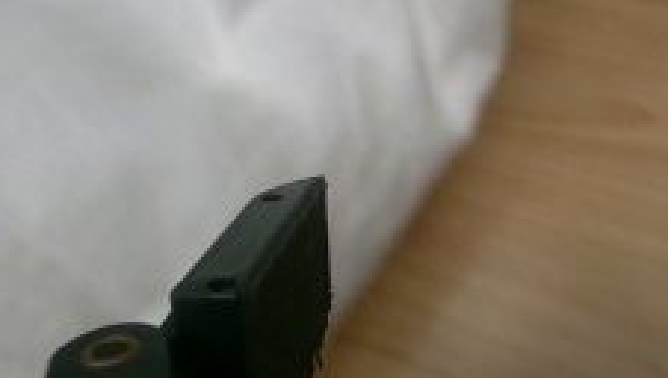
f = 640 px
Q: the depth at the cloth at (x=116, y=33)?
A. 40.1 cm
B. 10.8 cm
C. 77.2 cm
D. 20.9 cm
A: D.
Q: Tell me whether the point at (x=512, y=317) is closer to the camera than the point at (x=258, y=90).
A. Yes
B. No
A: A.
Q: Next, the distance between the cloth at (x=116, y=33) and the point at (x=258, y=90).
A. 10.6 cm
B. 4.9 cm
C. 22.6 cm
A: B.
